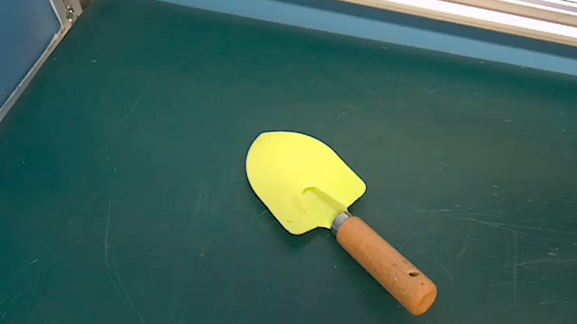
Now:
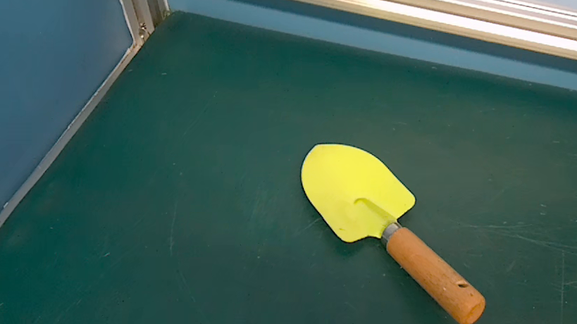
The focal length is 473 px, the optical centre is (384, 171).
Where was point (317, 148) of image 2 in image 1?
[262, 136]
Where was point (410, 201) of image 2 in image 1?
[360, 188]
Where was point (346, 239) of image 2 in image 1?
[295, 231]
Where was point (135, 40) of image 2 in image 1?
[62, 24]
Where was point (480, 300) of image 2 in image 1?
[431, 288]
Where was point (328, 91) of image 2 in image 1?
[274, 76]
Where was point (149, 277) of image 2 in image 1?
[82, 283]
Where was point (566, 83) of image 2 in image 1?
[519, 60]
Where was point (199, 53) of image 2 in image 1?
[133, 38]
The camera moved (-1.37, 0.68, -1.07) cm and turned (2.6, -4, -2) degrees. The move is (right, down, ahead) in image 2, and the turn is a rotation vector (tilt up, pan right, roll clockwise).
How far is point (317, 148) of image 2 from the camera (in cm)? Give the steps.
Match in image 1: (262, 136)
Lens distortion: small
With the camera's turn undone = (262, 136) rotated by (-2.6, 4, 2) degrees = (298, 154)
Parallax in x = 298 − 317 = -19 px
Pixels from centre = 298 − 384 = -86 px
Depth = (focal length × move right − pixels from centre × move ahead) ÷ parallax = (473 × (-1.37) − (-86) × (-1.07)) ÷ (-19) = (-648.01 − 92.02) ÷ (-19) = -740.03 ÷ (-19) = 38.9 cm
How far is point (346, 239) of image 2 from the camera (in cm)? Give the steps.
Match in image 1: (295, 231)
Lens distortion: small
With the camera's turn undone = (295, 231) rotated by (-2.6, 4, 2) degrees = (326, 250)
Parallax in x = 326 − 346 = -20 px
Pixels from centre = 326 − 384 = -58 px
Depth = (focal length × move right − pixels from centre × move ahead) ÷ parallax = (473 × (-1.37) − (-58) × (-1.07)) ÷ (-20) = (-648.01 − 62.06) ÷ (-20) = -710.07 ÷ (-20) = 35.5 cm
